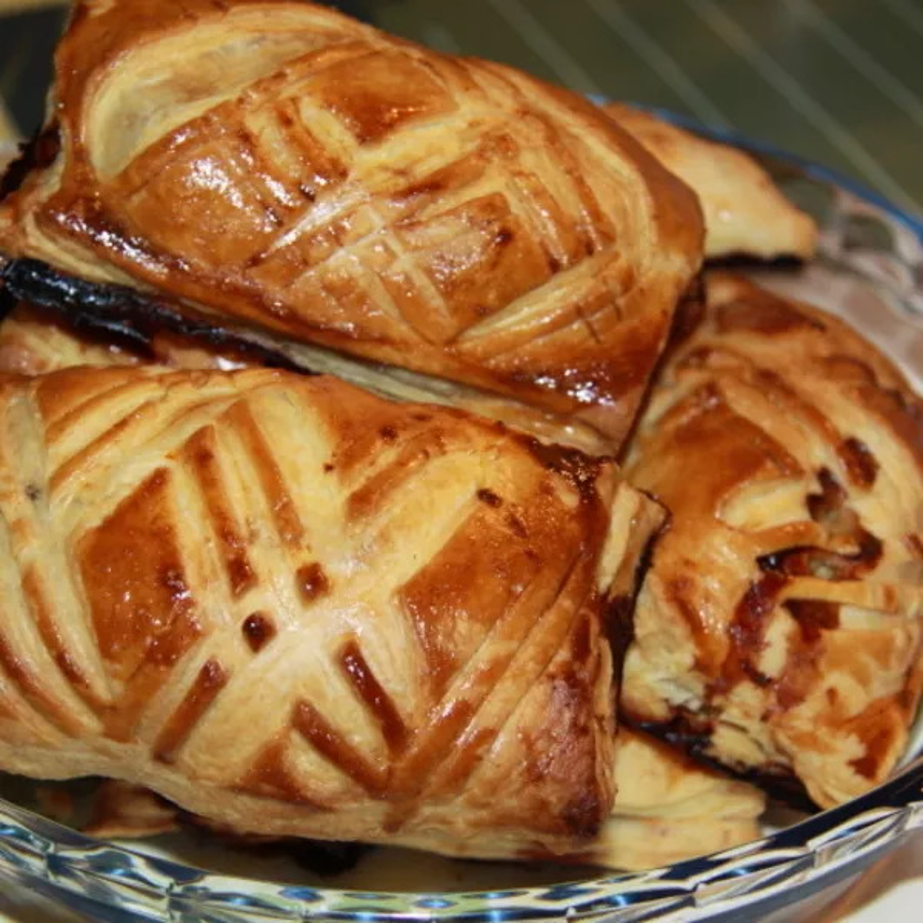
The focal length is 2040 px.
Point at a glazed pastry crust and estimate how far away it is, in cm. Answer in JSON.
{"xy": [725, 191], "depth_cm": 40.2}
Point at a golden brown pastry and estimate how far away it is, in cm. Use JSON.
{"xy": [623, 842], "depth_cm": 35.0}
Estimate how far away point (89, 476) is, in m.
0.321
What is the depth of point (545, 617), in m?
0.319
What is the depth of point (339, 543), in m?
0.317
